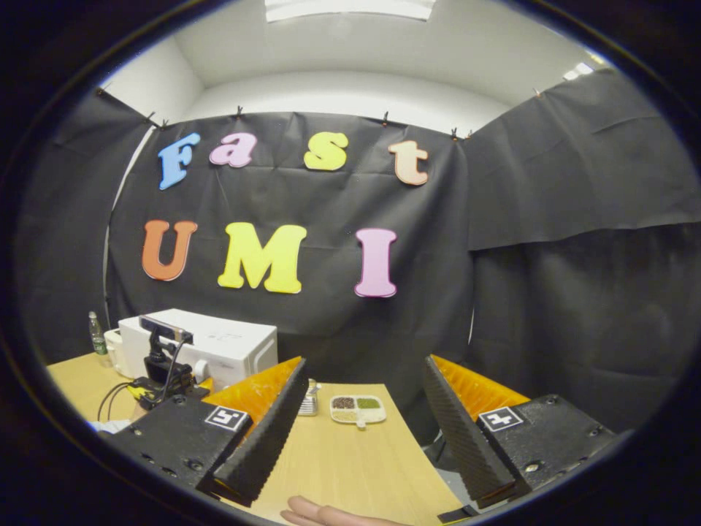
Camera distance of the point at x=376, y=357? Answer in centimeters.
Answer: 84.8 cm
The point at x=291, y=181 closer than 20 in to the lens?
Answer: Nope
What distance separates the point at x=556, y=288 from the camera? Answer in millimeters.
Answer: 484 mm
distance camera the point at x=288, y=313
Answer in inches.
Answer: 33.6 in
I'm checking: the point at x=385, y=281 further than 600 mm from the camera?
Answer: Yep
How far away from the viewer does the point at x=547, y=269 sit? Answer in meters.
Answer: 0.526 m
